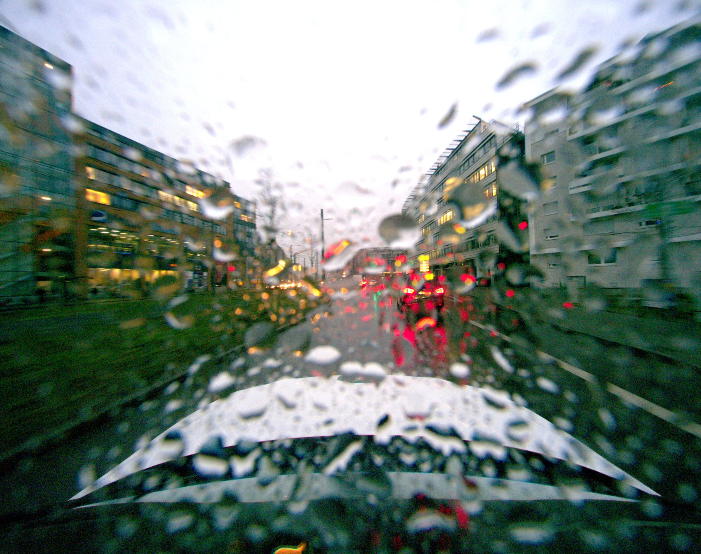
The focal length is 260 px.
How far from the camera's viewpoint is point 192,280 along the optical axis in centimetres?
5457

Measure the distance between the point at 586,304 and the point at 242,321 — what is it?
47.8 ft

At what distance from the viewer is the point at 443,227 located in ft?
177

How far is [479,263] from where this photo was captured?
42.5 metres

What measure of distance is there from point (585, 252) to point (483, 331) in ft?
92.1

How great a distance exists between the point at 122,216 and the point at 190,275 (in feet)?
52.1

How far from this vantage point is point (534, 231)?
98.8 feet

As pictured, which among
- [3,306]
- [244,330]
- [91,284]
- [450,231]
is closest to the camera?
[244,330]

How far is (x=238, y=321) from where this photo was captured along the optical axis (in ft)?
30.5

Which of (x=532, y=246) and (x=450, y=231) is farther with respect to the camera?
(x=450, y=231)

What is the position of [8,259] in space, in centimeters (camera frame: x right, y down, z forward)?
(-3840, -180, 2904)

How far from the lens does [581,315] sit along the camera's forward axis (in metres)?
9.07

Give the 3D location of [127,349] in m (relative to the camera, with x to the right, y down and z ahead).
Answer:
(-5.18, 1.65, 5.95)

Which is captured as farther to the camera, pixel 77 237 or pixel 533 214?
pixel 77 237

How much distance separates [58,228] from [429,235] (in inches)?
2224

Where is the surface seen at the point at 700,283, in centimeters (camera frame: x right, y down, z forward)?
(917, 20, 698)

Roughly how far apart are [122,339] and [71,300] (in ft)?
122

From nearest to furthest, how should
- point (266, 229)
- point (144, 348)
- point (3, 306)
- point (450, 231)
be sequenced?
point (144, 348), point (266, 229), point (3, 306), point (450, 231)

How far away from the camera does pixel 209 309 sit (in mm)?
15405

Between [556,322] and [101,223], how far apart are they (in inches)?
2116

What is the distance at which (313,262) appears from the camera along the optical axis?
21.8 m

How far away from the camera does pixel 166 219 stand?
48.6 meters
